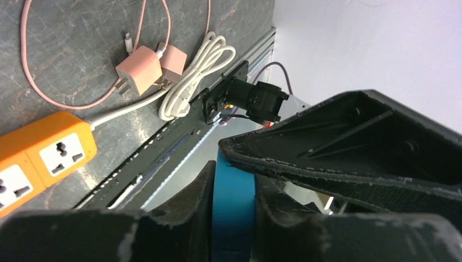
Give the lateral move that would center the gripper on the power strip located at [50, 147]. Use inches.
Should be 6.3 inches left.
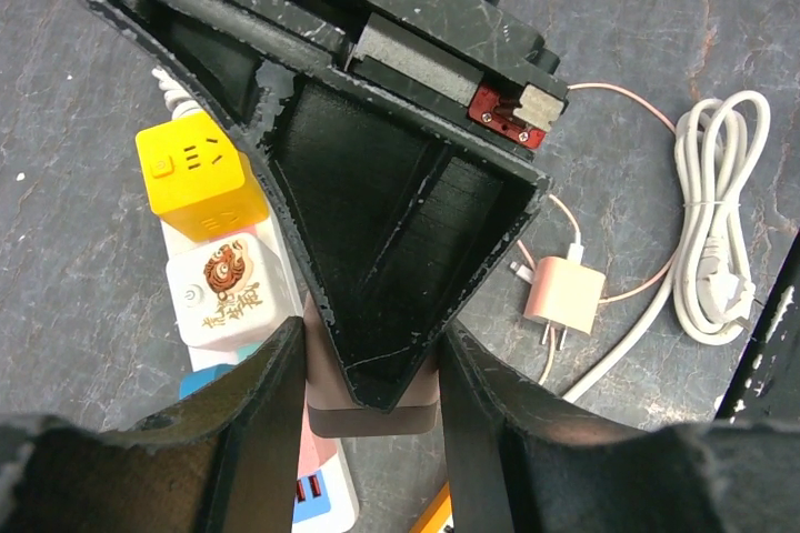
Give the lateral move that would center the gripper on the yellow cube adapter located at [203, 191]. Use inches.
Should be 4.0 inches left.
